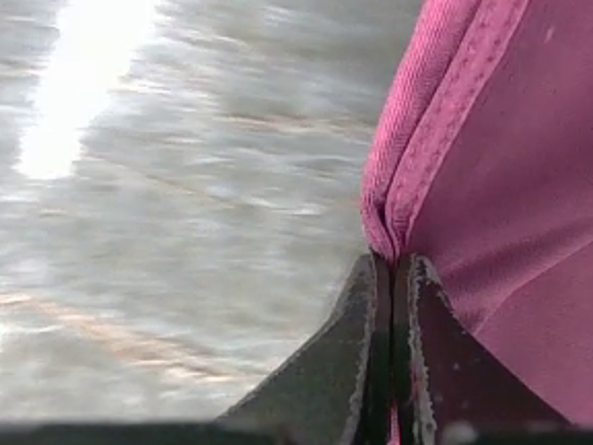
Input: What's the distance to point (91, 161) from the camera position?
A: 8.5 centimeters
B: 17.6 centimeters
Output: B
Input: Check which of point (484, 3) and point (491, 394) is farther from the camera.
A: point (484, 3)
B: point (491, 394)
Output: A
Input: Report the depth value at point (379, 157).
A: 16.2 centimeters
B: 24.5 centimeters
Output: A
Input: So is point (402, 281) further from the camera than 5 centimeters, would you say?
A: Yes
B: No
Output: A
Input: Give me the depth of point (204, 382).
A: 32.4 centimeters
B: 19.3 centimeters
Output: B
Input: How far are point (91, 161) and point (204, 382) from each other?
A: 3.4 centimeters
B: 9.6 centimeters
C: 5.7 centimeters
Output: C
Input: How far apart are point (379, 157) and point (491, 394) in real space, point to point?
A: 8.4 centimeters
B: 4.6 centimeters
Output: A
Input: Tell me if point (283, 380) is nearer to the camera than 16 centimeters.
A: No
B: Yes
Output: B
